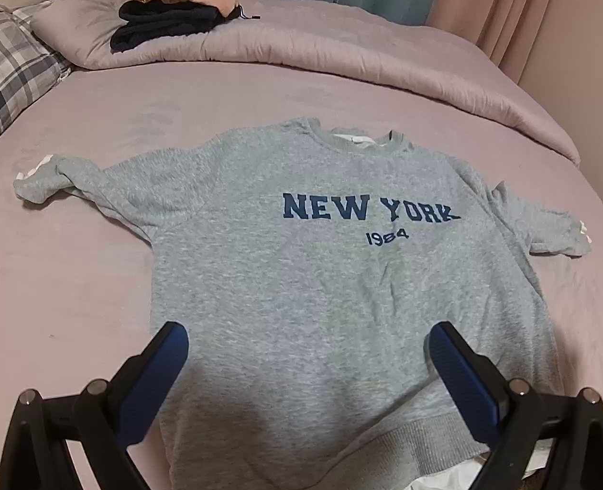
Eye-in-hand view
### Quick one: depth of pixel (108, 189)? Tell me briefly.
It's about 247 millimeters away.

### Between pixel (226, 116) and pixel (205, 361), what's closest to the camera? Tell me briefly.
That would be pixel (205, 361).

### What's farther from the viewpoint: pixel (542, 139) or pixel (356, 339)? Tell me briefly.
I think pixel (542, 139).

